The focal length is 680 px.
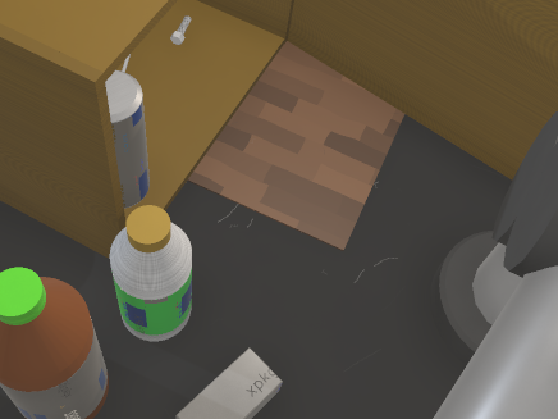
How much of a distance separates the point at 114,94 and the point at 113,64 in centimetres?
11.6

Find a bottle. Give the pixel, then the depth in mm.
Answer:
[42, 350], 405 mm

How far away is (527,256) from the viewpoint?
36.1cm

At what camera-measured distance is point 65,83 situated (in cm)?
40.2

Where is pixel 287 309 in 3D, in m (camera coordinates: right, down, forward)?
(0.007, 0.086, 0.595)

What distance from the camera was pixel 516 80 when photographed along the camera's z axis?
60.1cm

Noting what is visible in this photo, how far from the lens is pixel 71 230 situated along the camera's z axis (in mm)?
587

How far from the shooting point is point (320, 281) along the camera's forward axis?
0.612 metres

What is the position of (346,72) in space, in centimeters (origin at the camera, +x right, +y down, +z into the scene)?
(7.2, -14.8, 72.8)

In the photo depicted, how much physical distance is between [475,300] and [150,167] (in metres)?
0.315

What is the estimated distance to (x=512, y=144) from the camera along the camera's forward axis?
0.655m

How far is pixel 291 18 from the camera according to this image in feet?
2.392

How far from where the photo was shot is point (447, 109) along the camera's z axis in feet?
2.216
